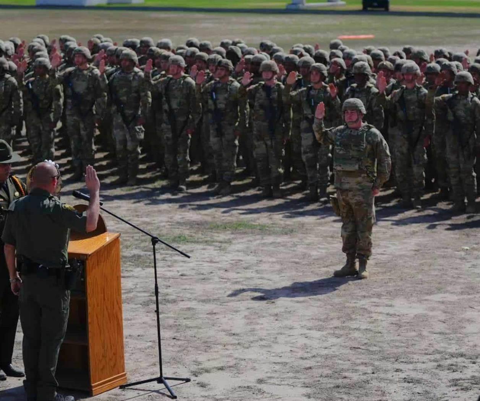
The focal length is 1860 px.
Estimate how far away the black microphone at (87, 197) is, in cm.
1287.6
